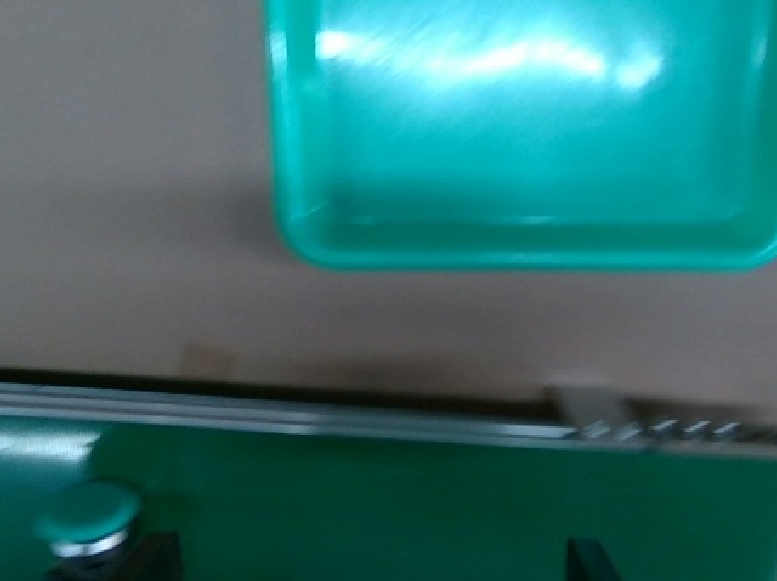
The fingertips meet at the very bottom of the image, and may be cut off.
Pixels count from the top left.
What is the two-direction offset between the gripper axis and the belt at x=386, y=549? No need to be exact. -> Left: 5 mm; down: 69 mm.
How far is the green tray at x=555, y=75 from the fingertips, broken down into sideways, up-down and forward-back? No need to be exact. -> Right: 77 mm; up: 157 mm; forward: 173 mm.
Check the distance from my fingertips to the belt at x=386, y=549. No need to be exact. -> 157 mm.
